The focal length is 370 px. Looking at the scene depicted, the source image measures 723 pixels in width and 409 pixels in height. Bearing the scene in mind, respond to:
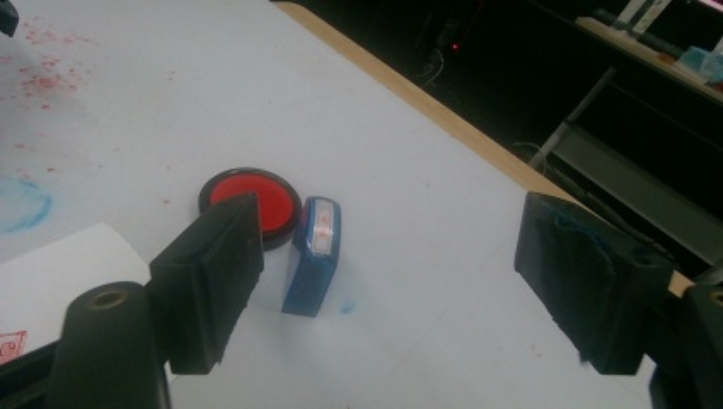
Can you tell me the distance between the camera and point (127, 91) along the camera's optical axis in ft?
1.019

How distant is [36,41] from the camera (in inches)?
12.52

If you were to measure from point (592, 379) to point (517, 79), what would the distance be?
63.91 inches

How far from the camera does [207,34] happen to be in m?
0.422

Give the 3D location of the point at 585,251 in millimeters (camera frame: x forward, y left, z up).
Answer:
(74, -45, -10)

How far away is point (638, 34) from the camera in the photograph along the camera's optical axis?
1084 millimetres

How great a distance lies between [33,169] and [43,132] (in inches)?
1.53

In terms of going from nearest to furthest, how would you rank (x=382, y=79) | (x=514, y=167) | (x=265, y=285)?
(x=265, y=285) < (x=514, y=167) < (x=382, y=79)

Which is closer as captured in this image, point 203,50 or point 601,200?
point 203,50

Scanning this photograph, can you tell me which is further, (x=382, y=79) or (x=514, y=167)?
(x=382, y=79)

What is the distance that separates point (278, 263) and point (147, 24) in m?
0.329

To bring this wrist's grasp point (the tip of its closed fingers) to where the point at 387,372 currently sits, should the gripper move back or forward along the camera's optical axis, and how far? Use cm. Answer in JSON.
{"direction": "forward", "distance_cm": 10.0}

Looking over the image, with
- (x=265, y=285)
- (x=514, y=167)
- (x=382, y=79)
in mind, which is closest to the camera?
(x=265, y=285)

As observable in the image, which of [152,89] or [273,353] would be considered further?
[152,89]

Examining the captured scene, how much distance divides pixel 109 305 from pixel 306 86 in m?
0.383

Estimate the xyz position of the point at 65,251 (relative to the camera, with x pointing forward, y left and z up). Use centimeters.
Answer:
(20.3, 16.3, -2.6)

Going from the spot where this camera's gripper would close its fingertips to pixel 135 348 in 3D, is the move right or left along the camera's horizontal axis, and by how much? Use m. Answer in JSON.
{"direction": "left", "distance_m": 0.041}

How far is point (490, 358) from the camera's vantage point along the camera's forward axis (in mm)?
242

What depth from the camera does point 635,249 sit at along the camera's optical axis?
0.069 metres

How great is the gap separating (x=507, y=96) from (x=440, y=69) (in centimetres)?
38.3

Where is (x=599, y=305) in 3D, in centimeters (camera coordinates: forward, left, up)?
(7.1, -4.6, -2.0)

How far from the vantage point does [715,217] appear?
1.308 m

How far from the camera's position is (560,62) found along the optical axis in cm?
146.2

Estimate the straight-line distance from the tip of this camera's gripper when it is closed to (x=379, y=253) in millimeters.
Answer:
166

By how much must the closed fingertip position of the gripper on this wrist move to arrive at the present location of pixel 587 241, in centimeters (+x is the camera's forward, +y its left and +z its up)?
(-3.8, -3.7, -0.1)

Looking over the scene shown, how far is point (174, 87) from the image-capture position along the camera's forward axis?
33.5 centimetres

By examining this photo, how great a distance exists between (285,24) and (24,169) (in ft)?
1.244
